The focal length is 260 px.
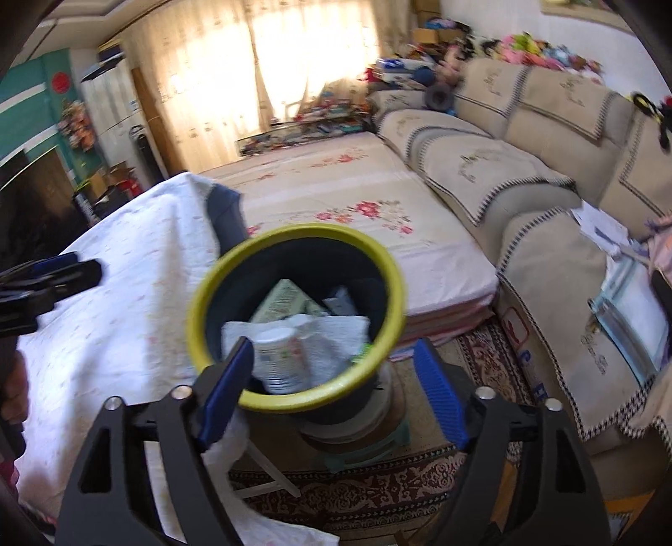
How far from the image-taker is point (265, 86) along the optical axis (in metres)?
2.04

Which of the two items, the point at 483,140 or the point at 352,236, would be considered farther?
the point at 483,140

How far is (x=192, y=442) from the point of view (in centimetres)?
5.0

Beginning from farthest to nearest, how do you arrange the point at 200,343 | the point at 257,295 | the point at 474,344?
the point at 474,344 > the point at 257,295 > the point at 200,343

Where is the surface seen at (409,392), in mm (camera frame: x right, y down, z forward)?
(253, 390, 766)

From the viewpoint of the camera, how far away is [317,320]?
285 mm

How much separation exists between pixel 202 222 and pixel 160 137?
254.9 centimetres

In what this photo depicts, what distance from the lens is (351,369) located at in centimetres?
19.1

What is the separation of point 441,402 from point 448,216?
1.12 meters

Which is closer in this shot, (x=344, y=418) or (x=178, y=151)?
(x=344, y=418)

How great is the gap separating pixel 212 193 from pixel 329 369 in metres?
0.42

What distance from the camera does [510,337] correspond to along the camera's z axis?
2.413 feet

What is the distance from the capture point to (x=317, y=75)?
6.611ft

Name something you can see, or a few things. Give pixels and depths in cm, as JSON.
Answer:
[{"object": "white flowered cloth", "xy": [114, 319], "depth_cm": 20.7}, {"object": "floral mattress", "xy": [336, 198], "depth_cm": 131.9}, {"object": "white supplement bottle", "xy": [279, 357], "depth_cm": 24.9}, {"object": "green stool", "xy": [366, 445], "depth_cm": 41.5}, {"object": "green carton", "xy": [286, 300], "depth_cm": 34.1}, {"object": "crumpled white tissue", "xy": [336, 336], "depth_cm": 27.5}]

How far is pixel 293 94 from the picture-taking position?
215.5 centimetres

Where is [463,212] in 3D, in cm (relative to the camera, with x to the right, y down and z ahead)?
(52.7, -25.2, 93.0)

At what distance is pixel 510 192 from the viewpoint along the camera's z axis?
681 millimetres

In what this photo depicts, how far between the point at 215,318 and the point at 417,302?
0.64 meters
